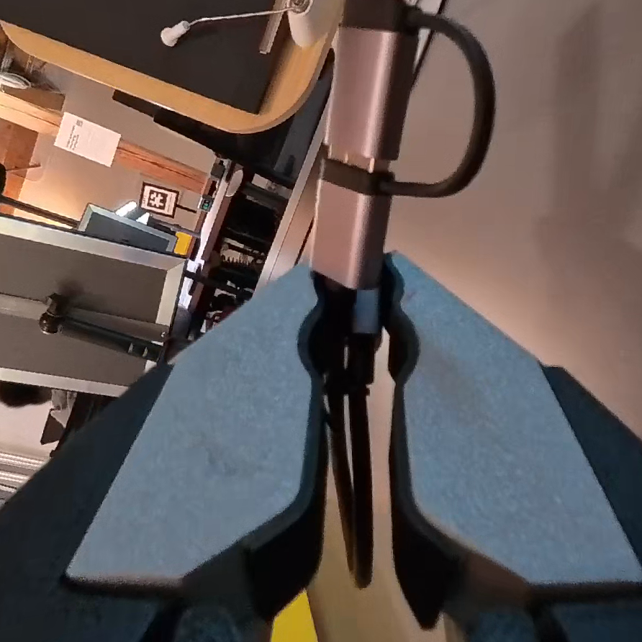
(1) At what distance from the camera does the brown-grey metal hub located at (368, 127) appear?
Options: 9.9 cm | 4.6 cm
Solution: 9.9 cm
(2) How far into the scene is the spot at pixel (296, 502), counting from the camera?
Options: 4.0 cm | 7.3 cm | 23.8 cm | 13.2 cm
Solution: 7.3 cm
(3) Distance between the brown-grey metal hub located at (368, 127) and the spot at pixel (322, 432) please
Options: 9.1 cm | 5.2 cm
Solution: 5.2 cm
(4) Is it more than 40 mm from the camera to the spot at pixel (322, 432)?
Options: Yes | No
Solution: Yes
